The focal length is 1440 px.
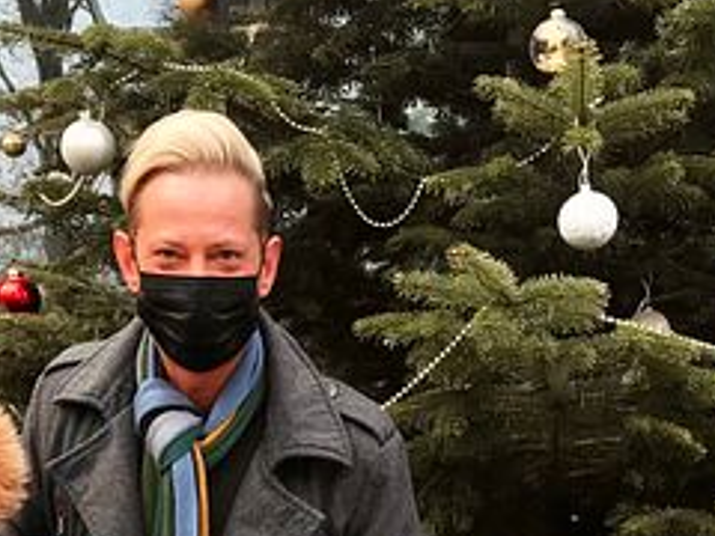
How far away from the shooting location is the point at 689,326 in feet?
10.8

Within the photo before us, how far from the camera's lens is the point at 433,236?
121 inches

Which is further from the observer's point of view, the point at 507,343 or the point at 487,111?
the point at 487,111

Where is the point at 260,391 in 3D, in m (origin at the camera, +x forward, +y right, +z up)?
(2.19, -0.15, -0.19)

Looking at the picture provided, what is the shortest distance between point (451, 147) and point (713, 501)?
1.05 m

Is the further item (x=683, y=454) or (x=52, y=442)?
(x=683, y=454)

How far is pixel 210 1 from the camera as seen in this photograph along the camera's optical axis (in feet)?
11.4

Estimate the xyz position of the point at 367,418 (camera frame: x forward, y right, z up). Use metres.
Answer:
(2.20, 0.02, -0.23)

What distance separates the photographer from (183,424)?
6.84ft

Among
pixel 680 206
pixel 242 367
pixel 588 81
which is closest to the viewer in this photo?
pixel 242 367

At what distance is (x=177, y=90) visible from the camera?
3160 mm

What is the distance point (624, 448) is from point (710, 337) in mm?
549

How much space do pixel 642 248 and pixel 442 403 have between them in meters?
0.77

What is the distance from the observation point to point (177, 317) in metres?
2.09

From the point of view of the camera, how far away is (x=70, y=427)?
86.8 inches

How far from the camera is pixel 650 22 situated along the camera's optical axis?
344cm

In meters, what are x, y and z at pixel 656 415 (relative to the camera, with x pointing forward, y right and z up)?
(2.92, 0.61, -0.30)

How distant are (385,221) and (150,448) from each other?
1.32 meters

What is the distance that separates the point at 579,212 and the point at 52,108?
4.49ft

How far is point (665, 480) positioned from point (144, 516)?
4.38 feet

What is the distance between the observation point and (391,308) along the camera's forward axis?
11.2 ft

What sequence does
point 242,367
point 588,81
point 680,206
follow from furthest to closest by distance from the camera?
point 680,206 → point 588,81 → point 242,367

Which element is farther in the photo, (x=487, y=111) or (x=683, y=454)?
(x=487, y=111)
